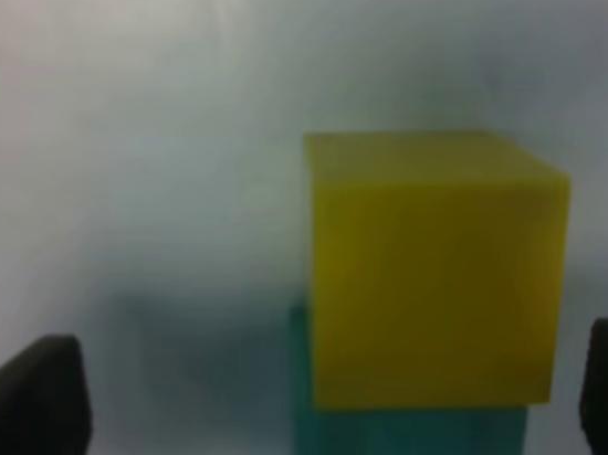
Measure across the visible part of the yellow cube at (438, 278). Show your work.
Real size ≈ 5.1 cm
Opposite edges: (436, 133), (440, 407)
Apparent size = √((440 - 436)² + (407 - 133)²) = 274 px
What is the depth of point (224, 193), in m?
0.134
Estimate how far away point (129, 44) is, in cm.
12.5
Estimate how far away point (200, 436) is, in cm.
14.9
